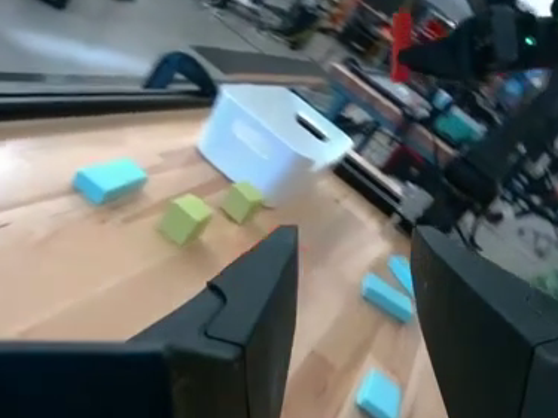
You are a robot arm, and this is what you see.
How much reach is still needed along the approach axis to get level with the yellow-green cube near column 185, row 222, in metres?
Looks like 0.260 m.
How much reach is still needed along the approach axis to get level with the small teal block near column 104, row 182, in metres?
Looks like 0.262 m.
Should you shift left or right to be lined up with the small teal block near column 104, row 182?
Going by the photo, left.
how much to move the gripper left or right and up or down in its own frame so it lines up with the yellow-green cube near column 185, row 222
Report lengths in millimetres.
Move the gripper 121 mm left and 123 mm down.
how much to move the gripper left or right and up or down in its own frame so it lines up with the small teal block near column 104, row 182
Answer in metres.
In the end effector's frame, pointing the fingers straight at the small teal block near column 104, row 182 calls for a shift of 0.183 m left and 0.088 m down.
